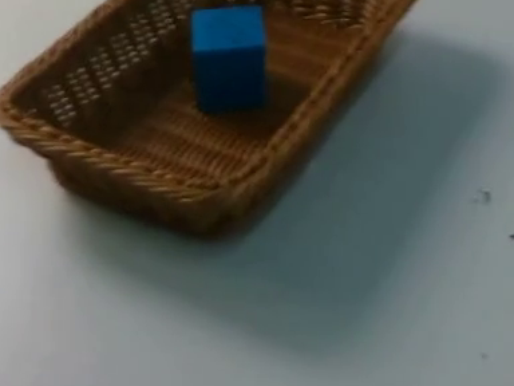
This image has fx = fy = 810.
Moving sideways at a steady speed, the basket located at (138, 170) would exit the picture slowest by heading which way, right or left?
1: right
2: left
1
Would tapping the basket located at (138, 170) from the right move it closer to the middle of the image?
1: no
2: yes
1
